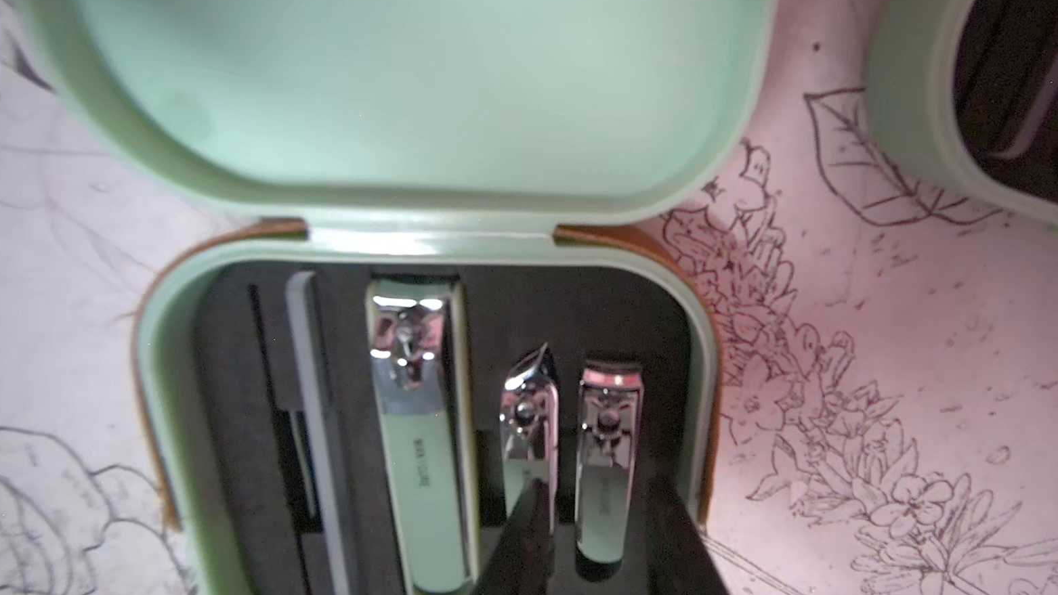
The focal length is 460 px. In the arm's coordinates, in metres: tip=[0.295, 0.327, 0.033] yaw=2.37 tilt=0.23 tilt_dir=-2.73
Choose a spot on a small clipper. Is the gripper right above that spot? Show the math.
Small clipper: pixel (605, 468)
Spot straight below the gripper: (597, 477)
Gap right in the picture ≈ 0.002 m
Gap up in the picture ≈ 0.002 m
Picture right, in the arm's axes = (cos(yaw), sin(yaw)) = (cos(2.37), sin(2.37)) = (-0.717, 0.697)
Picture up, in the arm's axes = (-sin(yaw), cos(yaw)) = (-0.697, -0.717)
Move = gap right × picture right + gap up × picture up = 0.002 × (-0.717, 0.697) + 0.002 × (-0.697, -0.717) = (-0.003, 0.000) m
New position = tip + move = (0.295, 0.327) + (-0.003, 0.000) = (0.292, 0.327) m
Distance to move = √((-0.003)² + 0.000²) = 0.003 m
Lined up (within 0.02 m)? 0.003 < 0.02, so yes
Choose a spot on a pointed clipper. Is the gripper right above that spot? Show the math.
Pointed clipper: pixel (528, 405)
Spot straight below the gripper: (597, 477)
Gap right in the picture ≈ -0.015 m
Gap up in the picture ≈ 0.018 m
Picture right, in the arm's axes = (cos(yaw), sin(yaw)) = (cos(2.37), sin(2.37)) = (-0.717, 0.697)
Picture up, in the arm's axes = (-sin(yaw), cos(yaw)) = (-0.697, -0.717)
Move = gap right × picture right + gap up × picture up = -0.015 × (-0.717, 0.697) + 0.018 × (-0.697, -0.717) = (-0.002, -0.023) m
New position = tip + move = (0.295, 0.327) + (-0.002, -0.023) = (0.293, 0.304) m
Distance to move = √((-0.002)² + (-0.023)²) = 0.023 m
Lined up (within 0.02 m)? 0.023 ≥ 0.02, so no
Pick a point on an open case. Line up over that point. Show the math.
Open case: pixel (408, 26)
Spot straight below the gripper: (597, 477)
Gap right in the picture ≈ -0.033 m
Gap up in the picture ≈ 0.087 m
Picture right, in the arm's axes = (cos(yaw), sin(yaw)) = (cos(2.37), sin(2.37)) = (-0.717, 0.697)
Picture up, in the arm's axes = (-sin(yaw), cos(yaw)) = (-0.697, -0.717)
Move = gap right × picture right + gap up × picture up = -0.033 × (-0.717, 0.697) + 0.087 × (-0.697, -0.717) = (-0.037, -0.085) m
New position = tip + move = (0.295, 0.327) + (-0.037, -0.085) = (0.258, 0.242) m
Distance to move = √((-0.037)² + (-0.085)²) = 0.093 m
Lined up before the move (within 0.02 m)? 0.093 ≥ 0.02, so no
